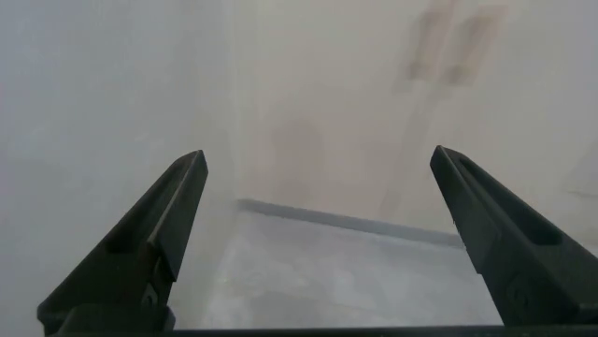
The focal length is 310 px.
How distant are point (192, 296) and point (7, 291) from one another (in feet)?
1.413

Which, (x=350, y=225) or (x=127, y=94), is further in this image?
(x=350, y=225)

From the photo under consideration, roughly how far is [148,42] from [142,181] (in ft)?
0.594

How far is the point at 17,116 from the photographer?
0.806ft

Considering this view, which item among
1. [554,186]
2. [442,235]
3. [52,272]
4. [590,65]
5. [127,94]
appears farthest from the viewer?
[442,235]

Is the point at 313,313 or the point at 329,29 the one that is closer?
the point at 329,29

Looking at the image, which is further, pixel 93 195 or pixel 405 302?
pixel 405 302

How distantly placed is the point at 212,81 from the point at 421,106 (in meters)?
0.433

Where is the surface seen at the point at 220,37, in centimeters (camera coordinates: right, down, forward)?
(-14.3, -24.4, 55.2)

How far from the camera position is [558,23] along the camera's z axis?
1.698ft

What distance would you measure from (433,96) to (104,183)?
60.7 cm

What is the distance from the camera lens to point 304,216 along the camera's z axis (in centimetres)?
98.4

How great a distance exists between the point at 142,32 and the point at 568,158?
873mm

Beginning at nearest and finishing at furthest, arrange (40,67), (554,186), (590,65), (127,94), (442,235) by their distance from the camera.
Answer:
(40,67), (127,94), (590,65), (554,186), (442,235)

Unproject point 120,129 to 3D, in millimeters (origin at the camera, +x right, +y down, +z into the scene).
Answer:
(-213, -50, 360)

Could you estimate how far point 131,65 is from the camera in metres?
0.357

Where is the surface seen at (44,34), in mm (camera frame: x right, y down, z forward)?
(-216, -117, 254)

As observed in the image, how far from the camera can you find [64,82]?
0.279m

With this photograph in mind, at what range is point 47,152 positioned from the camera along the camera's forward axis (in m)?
0.276

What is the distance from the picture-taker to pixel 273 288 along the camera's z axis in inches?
32.28

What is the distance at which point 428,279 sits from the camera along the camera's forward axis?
0.878 meters

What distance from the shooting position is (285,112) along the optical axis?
0.700 metres

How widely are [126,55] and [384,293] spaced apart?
0.807 m
